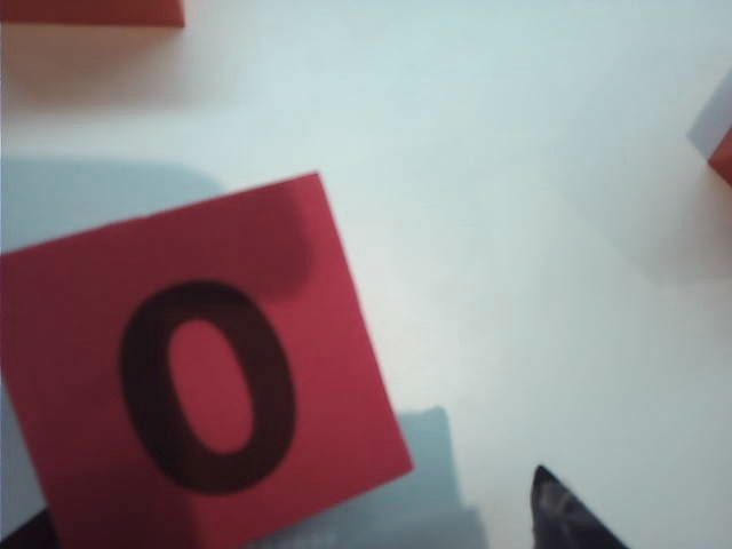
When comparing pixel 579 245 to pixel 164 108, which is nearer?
pixel 164 108

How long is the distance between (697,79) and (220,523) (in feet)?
0.577

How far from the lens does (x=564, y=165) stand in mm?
148

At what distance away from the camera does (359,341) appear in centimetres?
8.2

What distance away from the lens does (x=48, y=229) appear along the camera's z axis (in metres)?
0.118

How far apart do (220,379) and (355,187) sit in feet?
0.234

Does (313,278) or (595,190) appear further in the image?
(595,190)

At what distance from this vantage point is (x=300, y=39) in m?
0.133

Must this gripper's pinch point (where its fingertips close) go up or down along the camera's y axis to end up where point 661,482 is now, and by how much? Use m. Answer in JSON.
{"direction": "down", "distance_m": 0.021}

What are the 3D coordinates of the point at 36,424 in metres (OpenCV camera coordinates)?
(-0.046, 0.020, 0.070)

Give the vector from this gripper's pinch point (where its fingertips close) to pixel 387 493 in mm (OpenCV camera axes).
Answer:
(12, 17, 37)

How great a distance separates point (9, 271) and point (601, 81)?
0.152 meters

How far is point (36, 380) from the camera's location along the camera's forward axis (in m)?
0.071

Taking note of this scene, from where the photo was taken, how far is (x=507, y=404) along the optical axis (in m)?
0.140

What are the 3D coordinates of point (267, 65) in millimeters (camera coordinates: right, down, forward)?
(-27, -53, 131)

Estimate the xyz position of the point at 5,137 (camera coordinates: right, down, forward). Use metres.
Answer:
(-0.083, -0.031, 0.117)

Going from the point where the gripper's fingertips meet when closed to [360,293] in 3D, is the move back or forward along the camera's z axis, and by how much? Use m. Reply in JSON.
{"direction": "forward", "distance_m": 0.038}

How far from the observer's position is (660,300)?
0.500ft

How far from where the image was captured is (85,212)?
11.9 cm

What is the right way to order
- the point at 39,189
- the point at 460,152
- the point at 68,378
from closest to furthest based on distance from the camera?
the point at 68,378, the point at 39,189, the point at 460,152

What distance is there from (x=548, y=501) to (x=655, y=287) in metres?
0.092

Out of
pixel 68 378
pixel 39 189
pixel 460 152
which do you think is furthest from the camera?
pixel 460 152

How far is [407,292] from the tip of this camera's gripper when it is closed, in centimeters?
5.6

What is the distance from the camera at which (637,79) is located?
155 mm

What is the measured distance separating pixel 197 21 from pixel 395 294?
83 millimetres

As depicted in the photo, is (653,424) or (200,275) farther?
(653,424)

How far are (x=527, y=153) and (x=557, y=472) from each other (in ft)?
0.290
